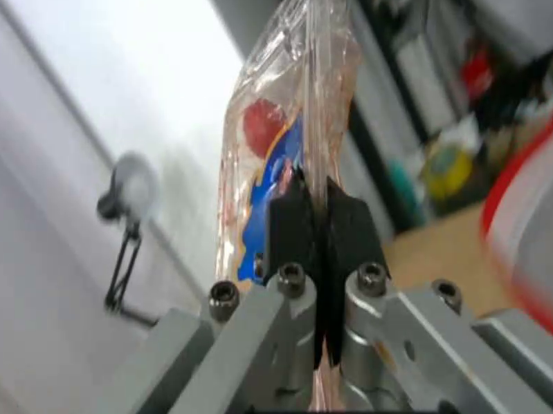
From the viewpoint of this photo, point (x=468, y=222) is 0.648 m away.
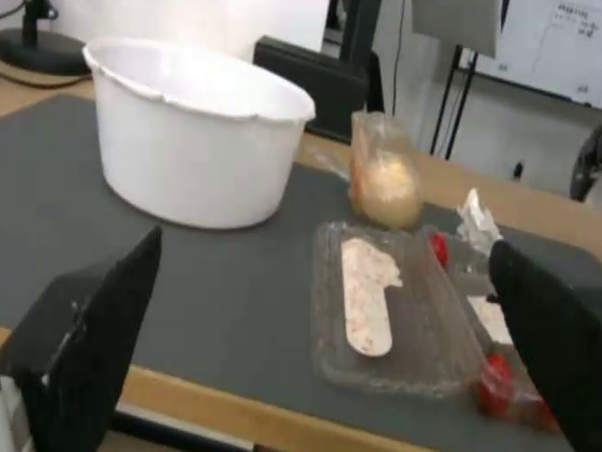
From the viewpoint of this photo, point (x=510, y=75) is 3.049 m away.
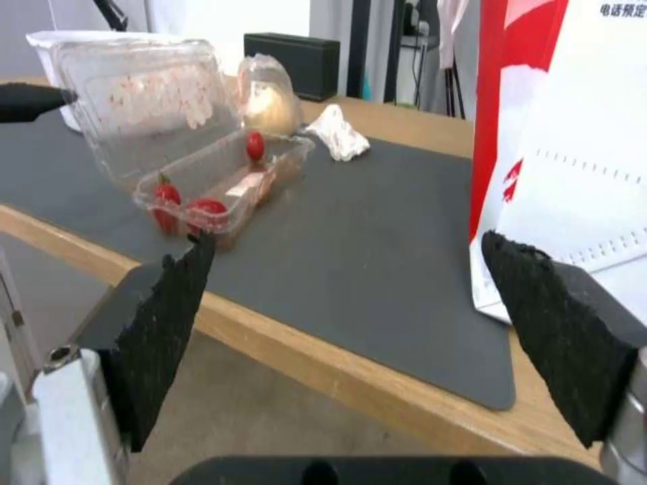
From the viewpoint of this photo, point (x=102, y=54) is 0.273 m away.
